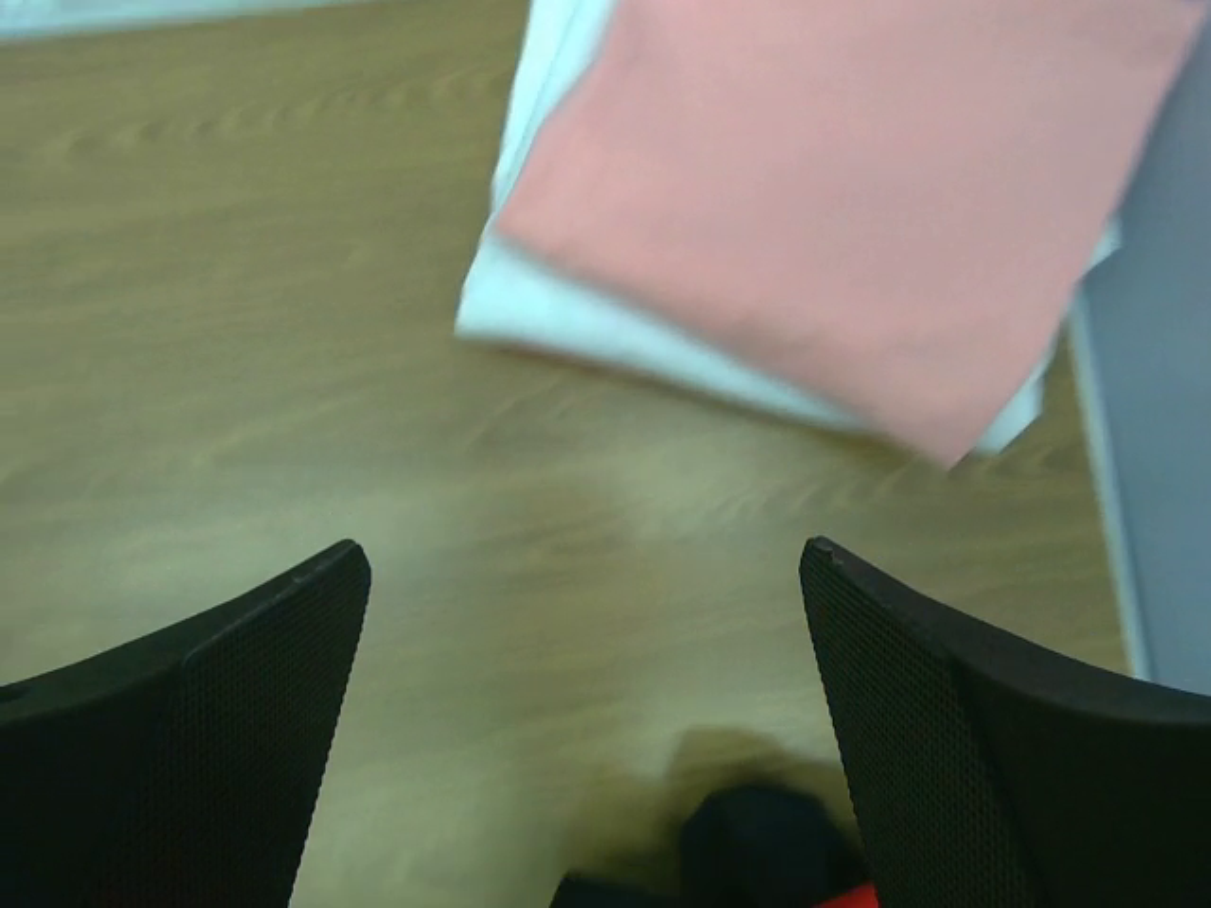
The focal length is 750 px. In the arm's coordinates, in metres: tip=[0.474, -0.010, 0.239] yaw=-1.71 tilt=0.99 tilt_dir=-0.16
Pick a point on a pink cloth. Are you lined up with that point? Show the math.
Pink cloth: at (859, 193)
Spot straight below the gripper: (587, 550)
Error right in the image ≈ 0.119 m
Error up in the image ≈ 0.152 m
Image right, in the arm's axes = (cos(yaw), sin(yaw)) = (cos(-1.71), sin(-1.71)) = (-0.139, -0.990)
Image up, in the arm's axes = (-sin(yaw), cos(yaw)) = (0.990, -0.139)
Move = error right * image right + error up * image up = 0.119 * (-0.139, -0.990) + 0.152 * (0.990, -0.139) = (0.134, -0.139) m
Target = tip + move = (0.474, -0.010) + (0.134, -0.139) = (0.608, -0.149) m
Length of the move = sqrt(0.134^2 + (-0.139)^2) = 0.193 m
Lined up (within 0.02 m)? 0.193 >= 0.02, so no
